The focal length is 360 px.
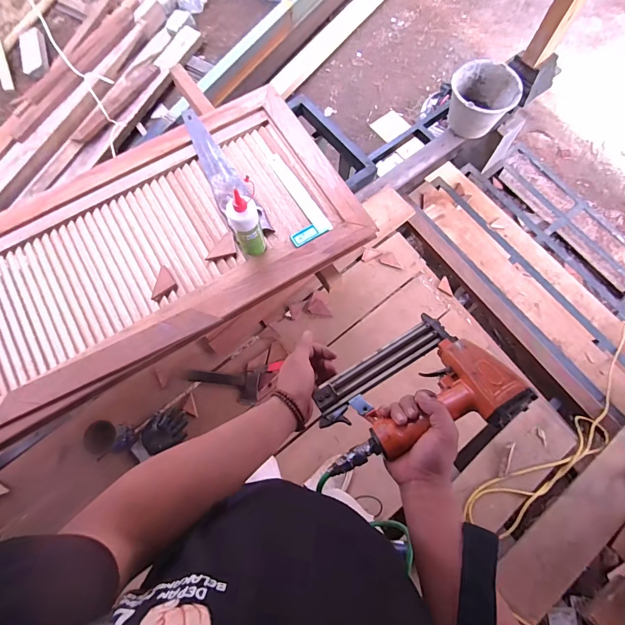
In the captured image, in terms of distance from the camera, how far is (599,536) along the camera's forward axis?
119.4 cm

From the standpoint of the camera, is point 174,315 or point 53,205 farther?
point 53,205

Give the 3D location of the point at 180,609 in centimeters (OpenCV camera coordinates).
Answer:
(-7.3, 16.5, 19.8)

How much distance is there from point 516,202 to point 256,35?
1.83 metres

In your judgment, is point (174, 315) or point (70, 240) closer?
point (174, 315)

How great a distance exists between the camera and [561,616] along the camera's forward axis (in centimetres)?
113.5

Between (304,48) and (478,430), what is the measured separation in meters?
2.54

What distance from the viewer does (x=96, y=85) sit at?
221.2cm

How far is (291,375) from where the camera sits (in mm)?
483

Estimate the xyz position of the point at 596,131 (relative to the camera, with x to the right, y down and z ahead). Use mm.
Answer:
(1647, -1051, 2071)

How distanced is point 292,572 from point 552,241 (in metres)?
2.21

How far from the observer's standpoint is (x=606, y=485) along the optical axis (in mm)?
1212

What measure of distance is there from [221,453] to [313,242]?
0.65 meters

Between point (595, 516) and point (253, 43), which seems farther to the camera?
point (253, 43)

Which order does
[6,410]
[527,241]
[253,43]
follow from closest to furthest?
1. [6,410]
2. [527,241]
3. [253,43]

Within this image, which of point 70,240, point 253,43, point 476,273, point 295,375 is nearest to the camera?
point 295,375

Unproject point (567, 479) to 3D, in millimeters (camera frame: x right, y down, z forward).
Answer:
(880, 575, 1233)

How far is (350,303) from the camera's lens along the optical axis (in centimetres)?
142.5

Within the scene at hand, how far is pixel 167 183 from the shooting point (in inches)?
40.37

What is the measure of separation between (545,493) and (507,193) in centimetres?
161.1

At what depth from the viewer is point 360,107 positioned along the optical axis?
91.22 inches

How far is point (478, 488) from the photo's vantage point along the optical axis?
1228 millimetres

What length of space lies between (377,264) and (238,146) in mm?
690
